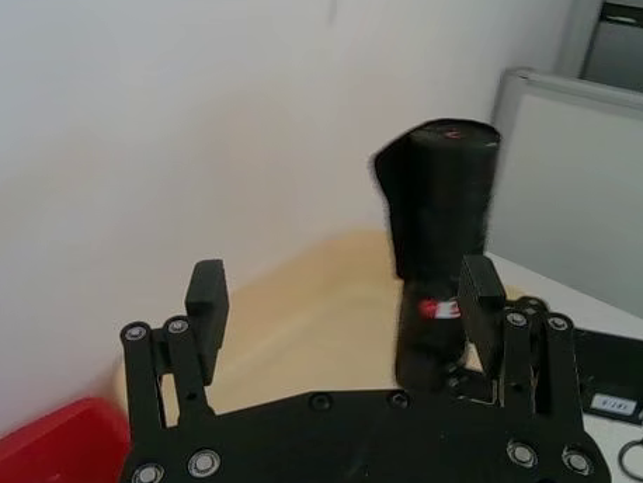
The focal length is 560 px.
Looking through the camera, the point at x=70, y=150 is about 333 mm away.
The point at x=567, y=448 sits 104 mm from the camera.
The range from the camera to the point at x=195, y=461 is 103 mm.
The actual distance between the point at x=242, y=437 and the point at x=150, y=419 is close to 32 mm.
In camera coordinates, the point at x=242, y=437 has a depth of 107 mm.
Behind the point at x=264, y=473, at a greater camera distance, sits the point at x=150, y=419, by 28 mm.
